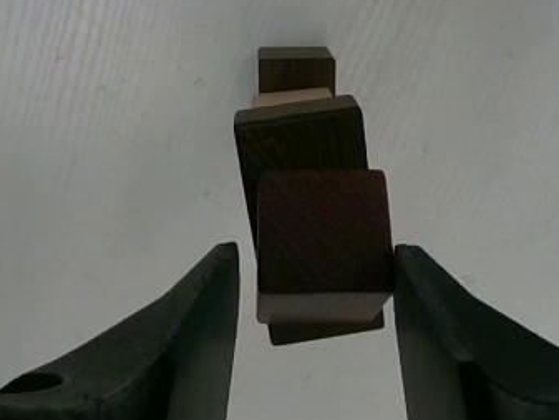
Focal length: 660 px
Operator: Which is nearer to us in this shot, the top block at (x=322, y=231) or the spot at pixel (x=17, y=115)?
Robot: The top block at (x=322, y=231).
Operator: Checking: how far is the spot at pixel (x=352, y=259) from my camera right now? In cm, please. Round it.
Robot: 14 cm.
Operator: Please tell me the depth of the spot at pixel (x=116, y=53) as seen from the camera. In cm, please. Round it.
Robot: 27 cm.
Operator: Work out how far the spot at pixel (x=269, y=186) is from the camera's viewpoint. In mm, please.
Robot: 145 mm.
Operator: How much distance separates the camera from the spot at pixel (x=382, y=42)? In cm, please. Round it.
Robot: 27 cm.
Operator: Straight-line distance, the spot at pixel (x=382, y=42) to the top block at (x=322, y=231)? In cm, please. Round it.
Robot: 15 cm.
